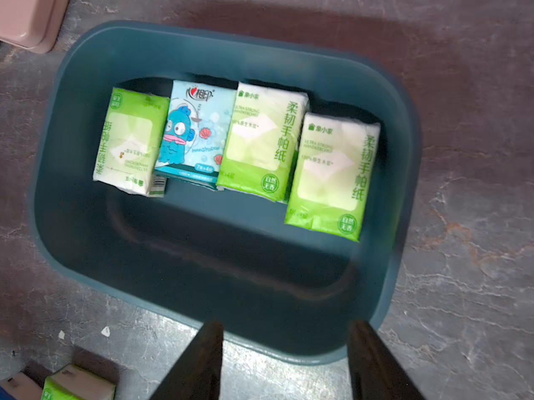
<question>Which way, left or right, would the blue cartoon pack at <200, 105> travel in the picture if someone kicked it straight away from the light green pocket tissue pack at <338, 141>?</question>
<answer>left</answer>
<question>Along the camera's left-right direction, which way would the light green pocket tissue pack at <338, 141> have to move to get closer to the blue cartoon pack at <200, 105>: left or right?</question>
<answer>left</answer>
